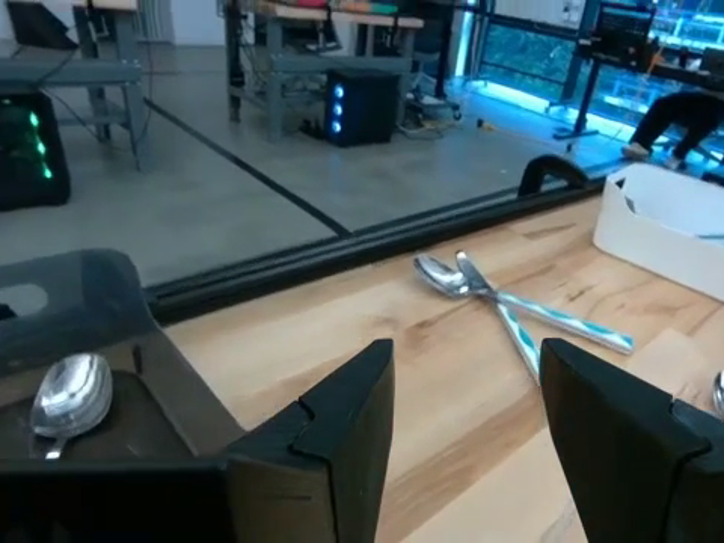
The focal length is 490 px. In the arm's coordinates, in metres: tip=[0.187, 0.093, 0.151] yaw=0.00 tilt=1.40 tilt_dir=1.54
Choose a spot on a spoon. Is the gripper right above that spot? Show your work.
Spoon: pixel (73, 401)
Spot straight below the gripper: below the picture
Gap right in the picture: about -0.178 m
Gap up in the picture: about 0.108 m
Picture right, in the arm's axes = (cos(yaw), sin(yaw)) = (cos(0.00), sin(0.00)) = (1.000, 0.000)
Picture up, in the arm's axes = (-sin(yaw), cos(yaw)) = (0.000, 1.000)
Move = gap right * picture right + gap up * picture up = -0.178 * (1.000, 0.000) + 0.108 * (0.000, 1.000) = (-0.178, 0.108) m
New position = tip + move = (0.187, 0.093) + (-0.178, 0.108) = (0.009, 0.201) m
Distance to move = sqrt((-0.178)^2 + 0.108^2) = 0.208 m
Lined up (within 0.02 m)? 0.208 >= 0.02, so no
